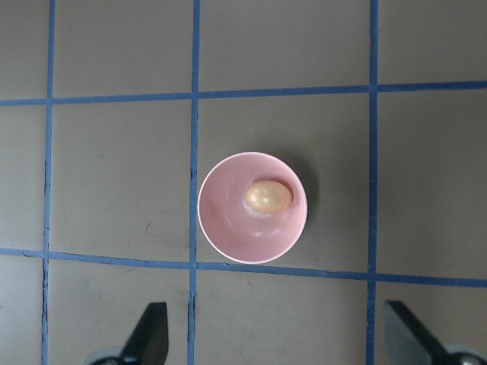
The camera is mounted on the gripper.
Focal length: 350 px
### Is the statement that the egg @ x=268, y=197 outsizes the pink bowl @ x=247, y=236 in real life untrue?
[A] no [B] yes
B

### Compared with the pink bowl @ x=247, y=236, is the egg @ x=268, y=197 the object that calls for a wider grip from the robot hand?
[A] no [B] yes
A

